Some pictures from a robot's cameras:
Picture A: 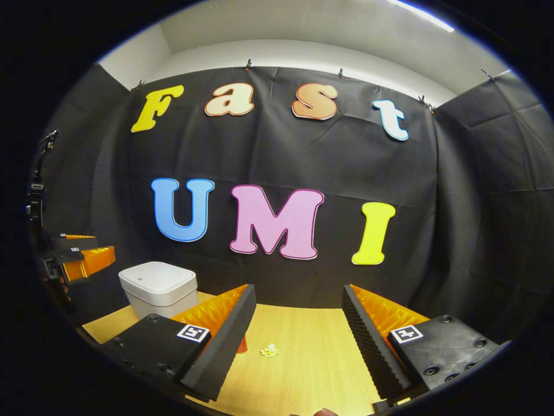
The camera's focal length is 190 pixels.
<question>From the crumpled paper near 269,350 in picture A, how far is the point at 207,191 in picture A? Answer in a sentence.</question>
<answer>The real-world distance between the crumpled paper near 269,350 in picture A and the point at 207,191 in picture A is approximately 70.6 centimetres.</answer>
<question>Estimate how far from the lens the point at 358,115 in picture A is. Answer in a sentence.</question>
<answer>Looking through the camera, the point at 358,115 in picture A is about 68.0 centimetres away.</answer>
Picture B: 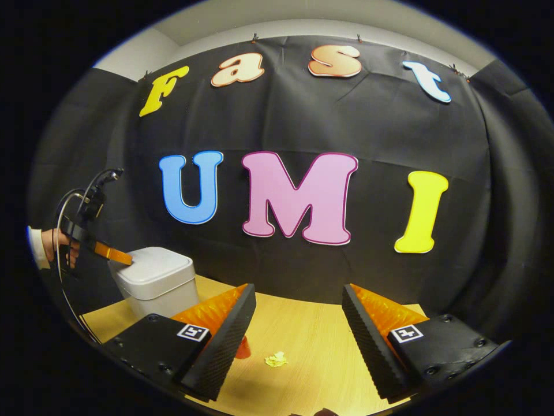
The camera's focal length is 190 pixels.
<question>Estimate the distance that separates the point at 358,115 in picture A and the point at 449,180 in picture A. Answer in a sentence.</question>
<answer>From the point at 358,115 in picture A to the point at 449,180 in picture A it is 56.9 centimetres.</answer>
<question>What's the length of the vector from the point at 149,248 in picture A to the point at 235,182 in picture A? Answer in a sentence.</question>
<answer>The distance of the point at 149,248 in picture A from the point at 235,182 in picture A is about 56.5 centimetres.</answer>
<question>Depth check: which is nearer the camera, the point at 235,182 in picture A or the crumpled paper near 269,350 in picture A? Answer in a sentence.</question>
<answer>Comparing how far the point at 235,182 in picture A and the crumpled paper near 269,350 in picture A are from the camera, the nearer is the crumpled paper near 269,350 in picture A.</answer>
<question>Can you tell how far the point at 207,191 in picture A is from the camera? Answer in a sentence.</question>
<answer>The distance between the lens and the point at 207,191 in picture A is 71.5 centimetres.</answer>
